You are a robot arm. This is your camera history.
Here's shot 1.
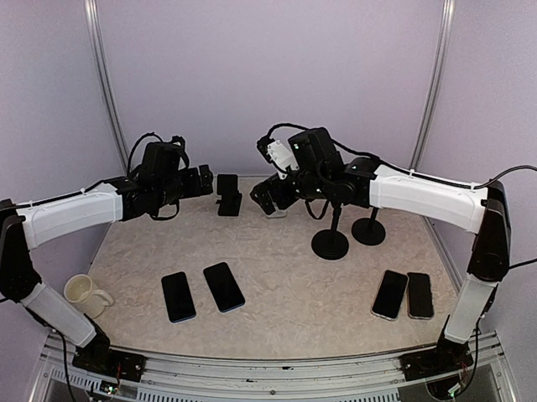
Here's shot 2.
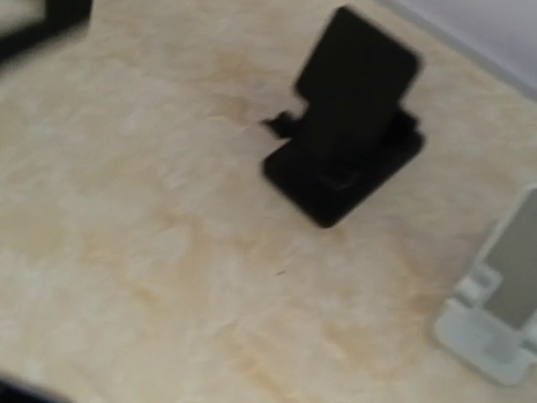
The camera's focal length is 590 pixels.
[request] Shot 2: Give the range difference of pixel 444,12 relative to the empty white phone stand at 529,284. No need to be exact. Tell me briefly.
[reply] Around 213 millimetres deeper.
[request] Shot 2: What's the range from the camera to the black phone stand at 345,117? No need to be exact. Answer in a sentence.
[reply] The depth is 360 millimetres.
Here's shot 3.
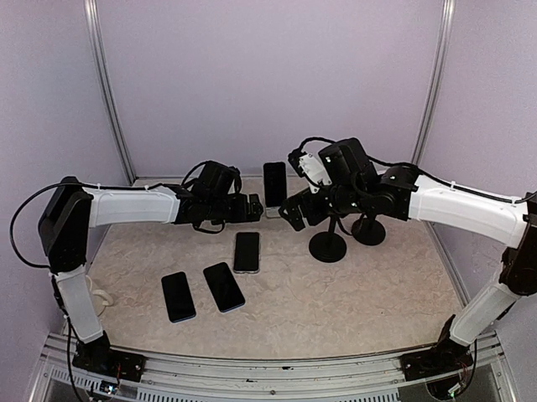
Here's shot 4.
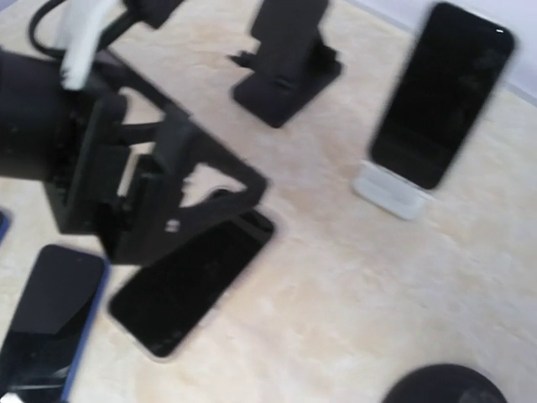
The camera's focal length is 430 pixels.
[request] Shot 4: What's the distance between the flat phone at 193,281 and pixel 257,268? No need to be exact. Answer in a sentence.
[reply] It's about 54 millimetres.
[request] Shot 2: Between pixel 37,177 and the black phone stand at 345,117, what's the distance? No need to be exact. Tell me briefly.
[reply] 229 millimetres or so.
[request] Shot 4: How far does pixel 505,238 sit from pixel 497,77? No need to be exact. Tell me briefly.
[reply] approx 163 millimetres
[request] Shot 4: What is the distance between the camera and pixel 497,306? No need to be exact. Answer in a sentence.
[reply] The depth is 334 millimetres.
